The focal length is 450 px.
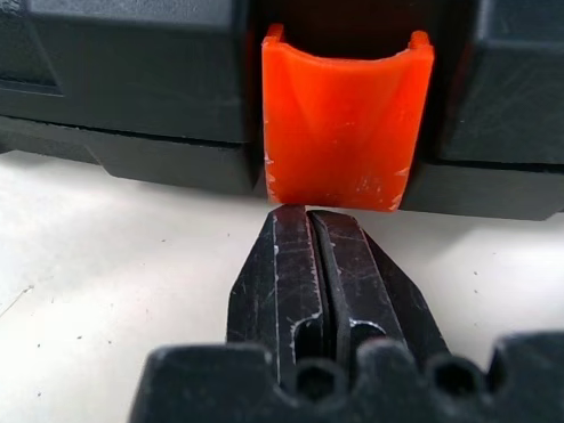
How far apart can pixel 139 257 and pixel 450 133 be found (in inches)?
3.12

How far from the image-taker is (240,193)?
0.115 metres

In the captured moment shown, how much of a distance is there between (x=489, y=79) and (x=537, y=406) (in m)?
0.049

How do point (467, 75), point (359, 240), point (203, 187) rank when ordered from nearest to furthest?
point (467, 75), point (359, 240), point (203, 187)

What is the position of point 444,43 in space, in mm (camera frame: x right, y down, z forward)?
(28, -29, 77)

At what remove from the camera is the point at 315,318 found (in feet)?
0.217

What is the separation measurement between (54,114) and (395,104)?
7.0 centimetres

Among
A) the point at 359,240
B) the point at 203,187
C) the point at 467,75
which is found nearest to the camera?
the point at 467,75

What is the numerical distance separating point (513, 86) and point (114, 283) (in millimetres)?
96

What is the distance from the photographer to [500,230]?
0.119 m

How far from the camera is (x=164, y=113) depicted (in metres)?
0.087

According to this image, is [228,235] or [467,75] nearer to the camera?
[467,75]

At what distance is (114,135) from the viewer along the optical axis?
0.097m

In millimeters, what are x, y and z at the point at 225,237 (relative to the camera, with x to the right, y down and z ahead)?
(-15, 7, 117)

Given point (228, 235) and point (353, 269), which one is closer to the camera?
point (353, 269)

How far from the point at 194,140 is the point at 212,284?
0.120ft

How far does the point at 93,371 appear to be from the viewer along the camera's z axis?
102 millimetres

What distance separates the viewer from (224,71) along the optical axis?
0.253 ft

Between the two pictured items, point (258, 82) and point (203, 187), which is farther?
point (203, 187)

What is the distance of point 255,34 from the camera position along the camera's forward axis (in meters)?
0.076

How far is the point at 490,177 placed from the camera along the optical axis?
92 millimetres

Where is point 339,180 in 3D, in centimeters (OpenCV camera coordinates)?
(1.2, -0.7, 9.6)

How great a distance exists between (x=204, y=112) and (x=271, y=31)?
19 mm
